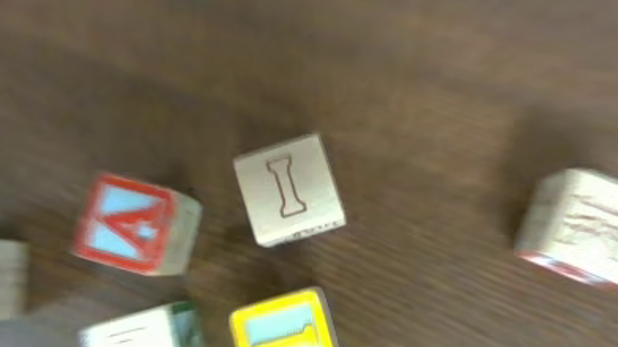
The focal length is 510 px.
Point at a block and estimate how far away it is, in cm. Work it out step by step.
Pixel: (286, 177)
Endpoints: (275, 145), (303, 237)
Size in pixels = sqrt((303 - 275)^2 + (237 - 145)^2) = 96 px
Real size ≈ 3.2 cm
Depth = focal length * real size / size in pixels = 510 * 3.2 / 96 = 17.0 cm
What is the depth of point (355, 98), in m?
0.205
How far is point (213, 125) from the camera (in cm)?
20.9
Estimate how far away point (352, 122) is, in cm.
20.4
